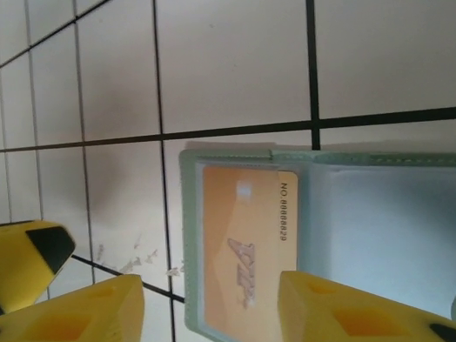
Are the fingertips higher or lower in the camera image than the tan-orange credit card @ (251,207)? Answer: The fingertips are lower in the camera image.
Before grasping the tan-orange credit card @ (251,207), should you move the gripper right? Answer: yes
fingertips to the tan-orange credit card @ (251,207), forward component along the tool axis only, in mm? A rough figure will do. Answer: 64 mm from the fingertips.
